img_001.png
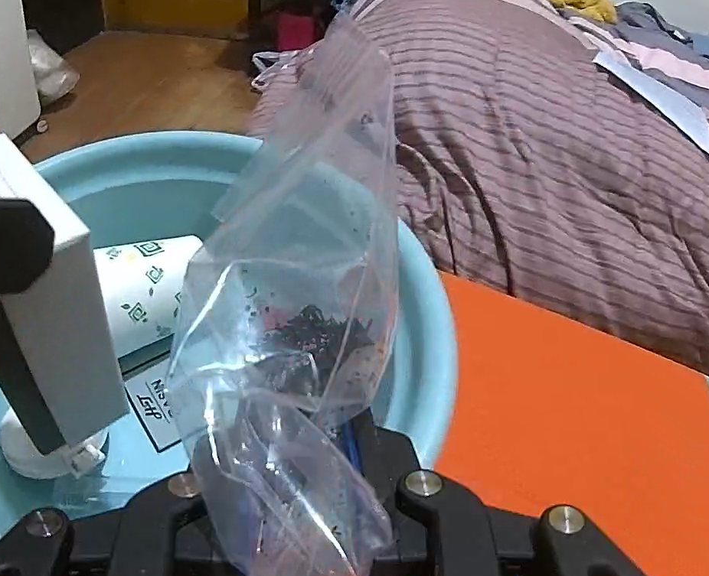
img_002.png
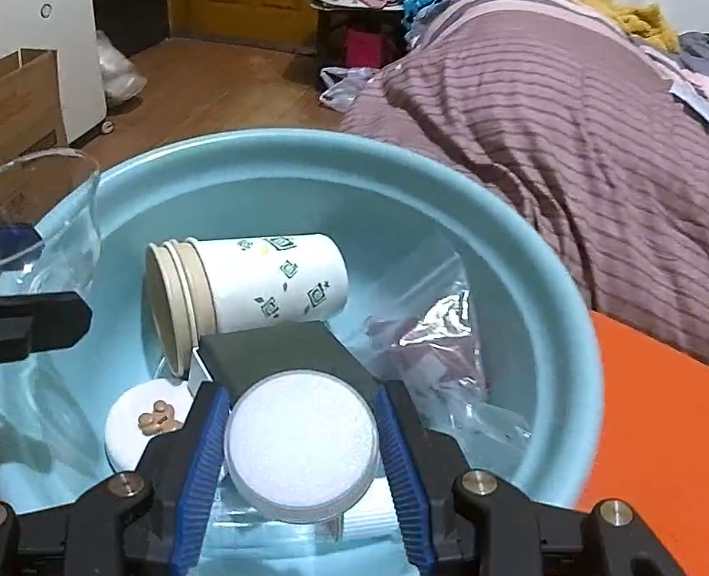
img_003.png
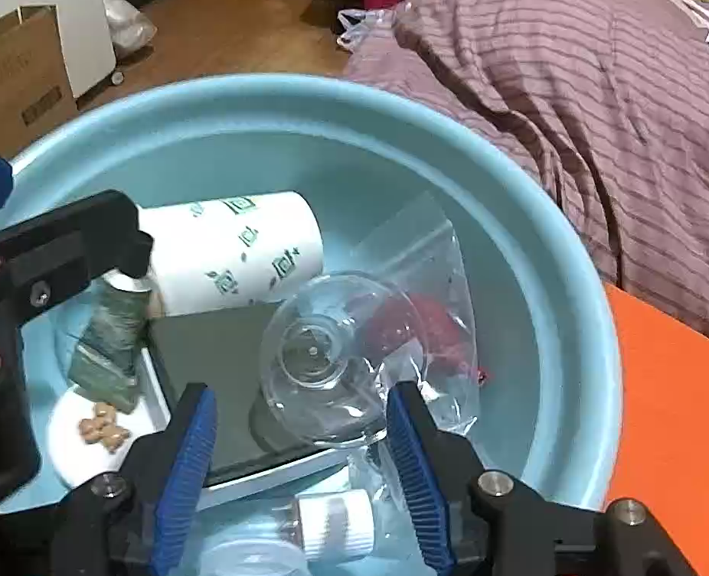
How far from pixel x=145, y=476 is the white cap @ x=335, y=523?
About 105 millimetres apart.

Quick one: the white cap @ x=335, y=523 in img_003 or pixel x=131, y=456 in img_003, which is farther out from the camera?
That's the white cap @ x=335, y=523 in img_003.

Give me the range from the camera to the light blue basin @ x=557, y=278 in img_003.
Somewhere near 162 millimetres.

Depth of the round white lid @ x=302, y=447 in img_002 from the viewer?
Somewhere near 106 millimetres.

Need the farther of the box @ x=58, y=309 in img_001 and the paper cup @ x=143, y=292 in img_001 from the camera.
The paper cup is deeper.

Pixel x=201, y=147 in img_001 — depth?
The depth is 262 millimetres.

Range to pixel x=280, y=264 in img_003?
Close to 210 millimetres.

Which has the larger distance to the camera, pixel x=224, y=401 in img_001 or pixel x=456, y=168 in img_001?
That's pixel x=456, y=168 in img_001.

